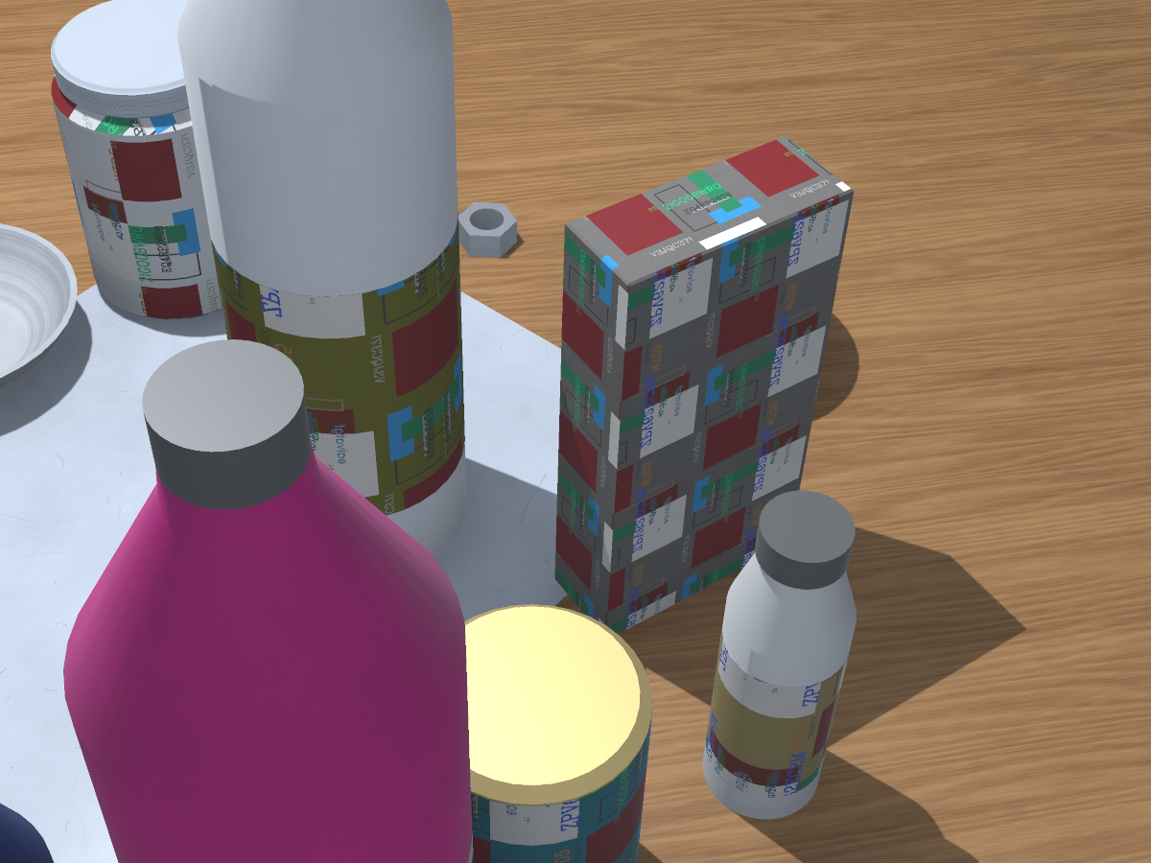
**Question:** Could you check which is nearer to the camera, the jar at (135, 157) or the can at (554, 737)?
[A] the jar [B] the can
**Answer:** B

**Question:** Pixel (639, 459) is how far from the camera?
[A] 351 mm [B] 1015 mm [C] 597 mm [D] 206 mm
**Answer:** C

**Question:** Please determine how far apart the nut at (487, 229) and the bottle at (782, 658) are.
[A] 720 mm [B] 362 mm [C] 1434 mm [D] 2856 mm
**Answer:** B

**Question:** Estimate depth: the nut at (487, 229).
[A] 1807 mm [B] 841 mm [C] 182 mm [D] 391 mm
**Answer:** B

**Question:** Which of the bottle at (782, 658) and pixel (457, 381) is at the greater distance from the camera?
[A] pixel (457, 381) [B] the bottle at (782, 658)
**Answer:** A

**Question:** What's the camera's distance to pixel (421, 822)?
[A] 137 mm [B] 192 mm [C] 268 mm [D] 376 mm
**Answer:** D

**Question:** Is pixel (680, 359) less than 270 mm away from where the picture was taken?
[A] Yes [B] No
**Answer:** B

